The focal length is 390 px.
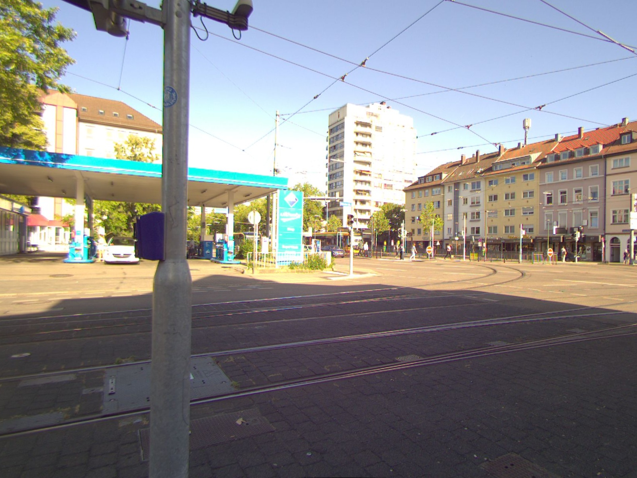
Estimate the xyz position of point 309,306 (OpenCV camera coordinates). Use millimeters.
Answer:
(-181, 1366, 8212)

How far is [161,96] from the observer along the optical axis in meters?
1.72

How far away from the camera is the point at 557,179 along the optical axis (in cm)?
5828

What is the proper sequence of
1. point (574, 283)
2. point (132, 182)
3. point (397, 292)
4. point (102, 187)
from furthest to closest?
point (102, 187) > point (132, 182) > point (574, 283) > point (397, 292)

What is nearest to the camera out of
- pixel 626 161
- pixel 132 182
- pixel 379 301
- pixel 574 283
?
pixel 379 301

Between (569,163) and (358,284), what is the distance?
58.2 m

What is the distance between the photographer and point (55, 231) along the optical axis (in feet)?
166

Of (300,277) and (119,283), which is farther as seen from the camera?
(300,277)

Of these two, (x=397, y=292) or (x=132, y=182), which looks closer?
(x=397, y=292)

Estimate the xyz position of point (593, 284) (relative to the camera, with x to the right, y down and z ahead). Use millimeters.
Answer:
(9762, 1558, 13296)

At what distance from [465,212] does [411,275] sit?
205ft

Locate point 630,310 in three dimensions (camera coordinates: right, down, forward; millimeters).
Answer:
(6845, 1497, 8162)

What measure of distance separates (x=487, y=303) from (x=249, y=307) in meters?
5.30

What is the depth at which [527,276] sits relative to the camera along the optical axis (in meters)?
16.1

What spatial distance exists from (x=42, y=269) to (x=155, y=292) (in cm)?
858

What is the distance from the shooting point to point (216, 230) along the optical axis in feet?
92.5

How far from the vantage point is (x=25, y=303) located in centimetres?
886

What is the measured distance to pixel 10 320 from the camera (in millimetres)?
6782

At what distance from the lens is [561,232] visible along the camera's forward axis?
185 feet

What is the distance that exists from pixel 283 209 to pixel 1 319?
1381 cm

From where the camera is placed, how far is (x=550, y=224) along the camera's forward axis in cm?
5932

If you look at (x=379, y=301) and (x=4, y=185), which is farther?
(x=4, y=185)

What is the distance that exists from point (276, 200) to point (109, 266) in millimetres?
8128
